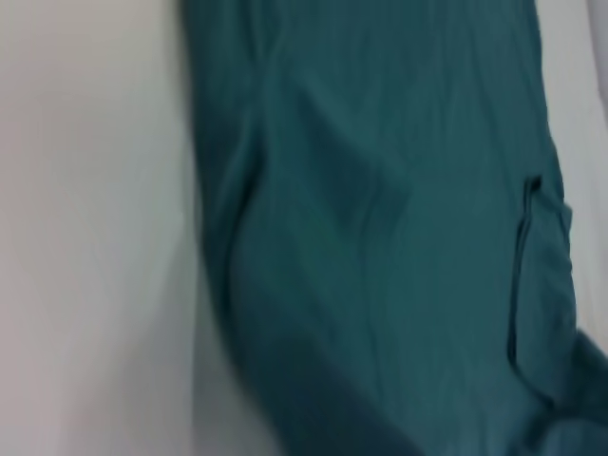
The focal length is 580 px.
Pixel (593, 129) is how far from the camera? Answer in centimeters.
Close to 77.5 centimeters.

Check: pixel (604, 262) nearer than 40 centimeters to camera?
no

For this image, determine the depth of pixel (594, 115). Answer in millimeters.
Roughly 797 millimeters from the viewpoint.

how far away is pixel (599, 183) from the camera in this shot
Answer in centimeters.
Pixel (599, 183) sits about 74.4 centimeters away.

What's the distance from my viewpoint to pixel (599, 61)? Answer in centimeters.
Depth: 89.3 centimeters.

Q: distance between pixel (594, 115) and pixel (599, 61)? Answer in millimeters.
Close to 151 millimeters.

